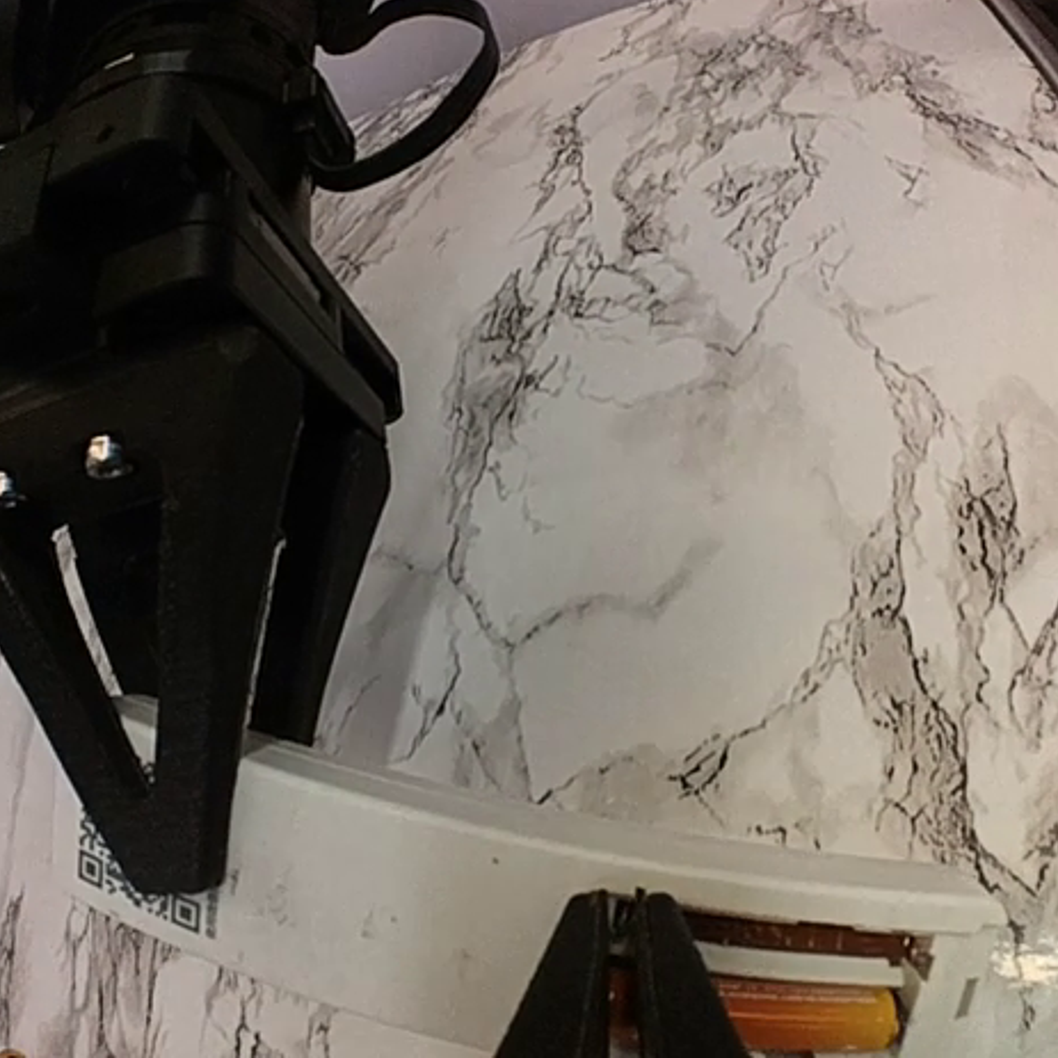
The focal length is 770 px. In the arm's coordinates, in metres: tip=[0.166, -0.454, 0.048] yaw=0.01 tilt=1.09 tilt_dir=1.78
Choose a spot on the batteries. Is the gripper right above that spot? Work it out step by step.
Batteries: at (796, 1015)
Where the gripper would land: (623, 926)
Offset right in the image ~ 0.020 m
Offset up in the image ~ -0.013 m
Image right, in the arm's axes = (cos(yaw), sin(yaw)) = (cos(0.01), sin(0.01)) = (1.000, 0.010)
Image up, in the arm's axes = (-sin(yaw), cos(yaw)) = (-0.010, 1.000)
Move = offset right * image right + offset up * image up = 0.020 * (1.000, 0.010) + (-0.013) * (-0.010, 1.000) = (0.020, -0.013) m
Target = tip + move = (0.166, -0.454) + (0.020, -0.013) = (0.186, -0.467) m
Length of the move = sqrt(0.020**2 + (-0.013)**2) = 0.024 m
Lined up (within 0.02 m)? 0.024 >= 0.02, so no
